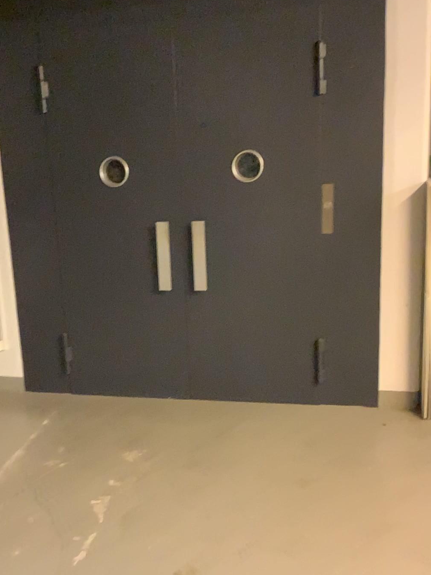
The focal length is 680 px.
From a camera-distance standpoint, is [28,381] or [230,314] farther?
[28,381]

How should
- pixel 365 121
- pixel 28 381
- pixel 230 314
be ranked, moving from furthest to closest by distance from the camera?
pixel 28 381, pixel 230 314, pixel 365 121

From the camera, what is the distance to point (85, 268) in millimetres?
4658

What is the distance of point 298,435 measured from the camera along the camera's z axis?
13.1 ft

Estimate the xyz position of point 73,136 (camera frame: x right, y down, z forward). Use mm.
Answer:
(-934, -985, 4515)

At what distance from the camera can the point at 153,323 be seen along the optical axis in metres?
4.60

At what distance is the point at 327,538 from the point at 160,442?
1.36 meters

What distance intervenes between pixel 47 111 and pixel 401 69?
7.32ft

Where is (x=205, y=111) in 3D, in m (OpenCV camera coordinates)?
(-0.07, -1.09, 4.28)

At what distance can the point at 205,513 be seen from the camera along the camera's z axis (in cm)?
309

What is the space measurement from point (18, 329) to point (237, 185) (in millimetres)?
1856

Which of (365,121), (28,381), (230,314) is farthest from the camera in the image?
(28,381)

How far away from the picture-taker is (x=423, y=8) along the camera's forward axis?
12.8 feet

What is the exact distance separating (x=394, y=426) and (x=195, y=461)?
49.4 inches

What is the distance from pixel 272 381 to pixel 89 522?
182 cm

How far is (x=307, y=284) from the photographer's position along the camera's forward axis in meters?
4.34

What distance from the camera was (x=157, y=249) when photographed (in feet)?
14.7

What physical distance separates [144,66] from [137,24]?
0.25 m

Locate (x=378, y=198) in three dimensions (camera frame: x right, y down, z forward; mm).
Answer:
(978, -534, 4147)

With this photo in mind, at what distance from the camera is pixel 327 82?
4.08 meters

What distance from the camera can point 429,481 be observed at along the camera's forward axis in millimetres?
3308

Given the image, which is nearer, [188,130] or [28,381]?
[188,130]

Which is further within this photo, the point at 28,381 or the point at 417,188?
the point at 28,381
